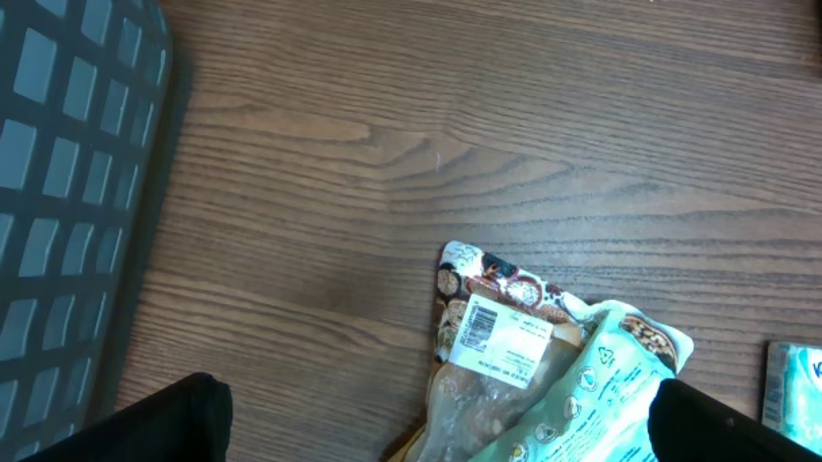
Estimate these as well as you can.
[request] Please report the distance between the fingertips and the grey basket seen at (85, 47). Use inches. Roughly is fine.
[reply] 8 in
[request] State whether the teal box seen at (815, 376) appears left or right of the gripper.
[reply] Right
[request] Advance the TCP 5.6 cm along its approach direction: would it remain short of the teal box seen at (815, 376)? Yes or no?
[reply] Yes
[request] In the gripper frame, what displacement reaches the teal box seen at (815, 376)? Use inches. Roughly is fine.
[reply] Right by 8 in, down by 4 in, forward by 5 in
